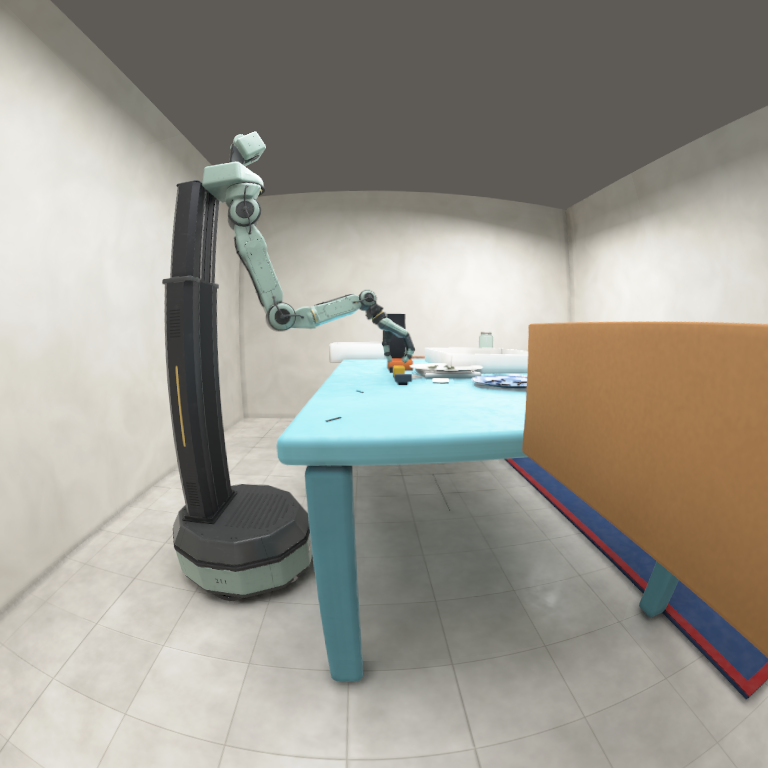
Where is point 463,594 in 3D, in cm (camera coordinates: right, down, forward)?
(29.1, 77.0, 111.1)

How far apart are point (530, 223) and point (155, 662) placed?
186.68 inches

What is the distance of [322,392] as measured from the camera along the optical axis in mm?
1099

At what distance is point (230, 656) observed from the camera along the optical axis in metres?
0.771

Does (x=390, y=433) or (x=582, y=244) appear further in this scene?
(x=582, y=244)

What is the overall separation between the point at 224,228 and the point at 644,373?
367.9 centimetres

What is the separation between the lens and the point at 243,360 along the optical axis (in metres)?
3.728

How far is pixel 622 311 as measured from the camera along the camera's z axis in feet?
9.367

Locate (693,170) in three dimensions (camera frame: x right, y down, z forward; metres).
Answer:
(2.381, -1.643, 1.600)

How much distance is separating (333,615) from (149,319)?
2102mm

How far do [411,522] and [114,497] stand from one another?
1.638 meters

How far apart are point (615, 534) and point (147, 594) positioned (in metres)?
2.034

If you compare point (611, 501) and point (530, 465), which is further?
point (530, 465)

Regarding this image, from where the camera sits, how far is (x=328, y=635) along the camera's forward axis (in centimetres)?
69.1

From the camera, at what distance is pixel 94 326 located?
1377mm

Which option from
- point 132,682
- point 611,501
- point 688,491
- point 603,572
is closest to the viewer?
point 688,491

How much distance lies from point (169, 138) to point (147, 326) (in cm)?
139.2

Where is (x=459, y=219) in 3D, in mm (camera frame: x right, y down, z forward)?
(851, -1855, 3623)

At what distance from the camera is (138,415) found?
1803 millimetres

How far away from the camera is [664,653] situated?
613 millimetres

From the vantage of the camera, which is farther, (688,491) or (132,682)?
(132,682)

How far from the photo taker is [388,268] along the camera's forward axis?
144.47 inches

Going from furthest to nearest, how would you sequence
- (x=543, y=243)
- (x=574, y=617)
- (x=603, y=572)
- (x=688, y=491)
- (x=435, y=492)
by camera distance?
(x=543, y=243)
(x=435, y=492)
(x=603, y=572)
(x=574, y=617)
(x=688, y=491)
